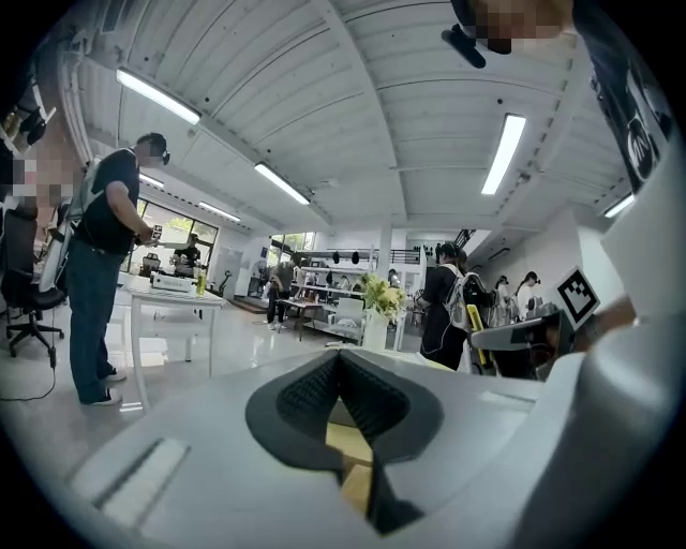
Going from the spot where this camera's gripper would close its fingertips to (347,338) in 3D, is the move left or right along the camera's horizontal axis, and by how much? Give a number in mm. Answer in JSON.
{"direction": "right", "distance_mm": 188}

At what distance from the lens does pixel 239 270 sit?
4764 mm

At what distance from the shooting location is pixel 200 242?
3923mm

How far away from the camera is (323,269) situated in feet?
11.602

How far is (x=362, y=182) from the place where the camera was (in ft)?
8.920

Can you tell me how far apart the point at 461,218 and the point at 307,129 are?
344.0 centimetres

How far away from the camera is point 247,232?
4.803m

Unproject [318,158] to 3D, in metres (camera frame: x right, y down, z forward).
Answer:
(-0.304, -1.793, 2.234)

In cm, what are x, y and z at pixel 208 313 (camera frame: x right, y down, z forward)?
(-297.6, 96.7, 306.8)

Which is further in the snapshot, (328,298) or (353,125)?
(328,298)

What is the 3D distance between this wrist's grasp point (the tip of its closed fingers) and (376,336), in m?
0.501

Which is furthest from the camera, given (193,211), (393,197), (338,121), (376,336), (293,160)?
(193,211)

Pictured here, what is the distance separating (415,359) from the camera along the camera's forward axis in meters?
0.423

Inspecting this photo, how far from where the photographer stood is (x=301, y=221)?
480.7cm

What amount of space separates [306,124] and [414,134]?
1.377 m

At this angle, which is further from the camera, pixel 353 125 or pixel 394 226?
pixel 394 226

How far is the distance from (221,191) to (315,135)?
9.666ft

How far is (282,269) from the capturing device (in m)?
3.253

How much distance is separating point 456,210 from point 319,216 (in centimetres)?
314.6

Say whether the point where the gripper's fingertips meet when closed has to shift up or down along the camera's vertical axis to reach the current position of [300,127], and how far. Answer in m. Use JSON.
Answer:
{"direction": "up", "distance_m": 1.948}

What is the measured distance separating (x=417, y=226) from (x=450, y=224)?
0.748m

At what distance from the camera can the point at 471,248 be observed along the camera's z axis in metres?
3.990

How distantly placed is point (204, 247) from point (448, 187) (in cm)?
622.9

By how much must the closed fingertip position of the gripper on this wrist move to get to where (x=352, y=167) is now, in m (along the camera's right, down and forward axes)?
(0.220, -1.755, 2.263)

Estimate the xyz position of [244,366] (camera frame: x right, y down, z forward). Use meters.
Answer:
(-1.107, 1.126, 1.604)

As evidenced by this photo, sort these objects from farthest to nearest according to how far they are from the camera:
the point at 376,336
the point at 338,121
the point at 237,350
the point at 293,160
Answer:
the point at 293,160
the point at 237,350
the point at 338,121
the point at 376,336

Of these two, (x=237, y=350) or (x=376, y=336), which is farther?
(x=237, y=350)
